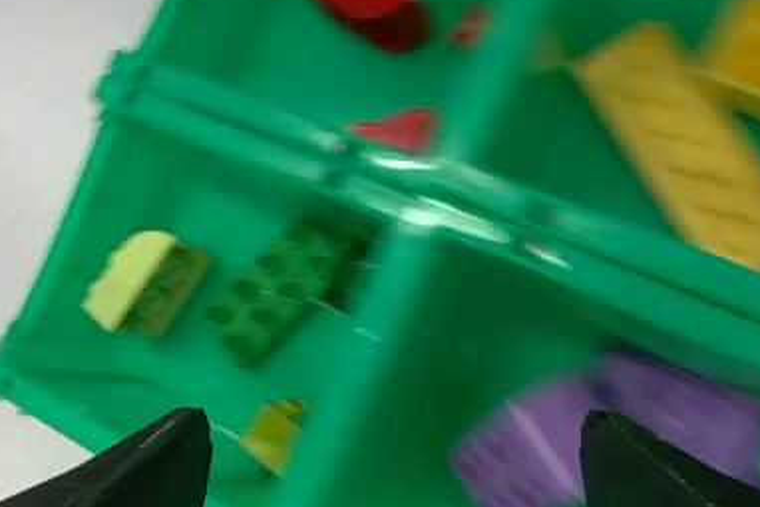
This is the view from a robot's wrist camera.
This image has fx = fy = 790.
The yellow studded plastic brick @ column 691, row 152 is fixed in place; which horizontal direction should the bright green plastic four-compartment tray @ column 528, row 259 be shifted to reach it?
(a) left
(b) right
b
Down or up in the picture: which way must the bright green plastic four-compartment tray @ column 528, row 259 go to end up at the yellow studded plastic brick @ column 691, row 152?
(a) down
(b) up
b
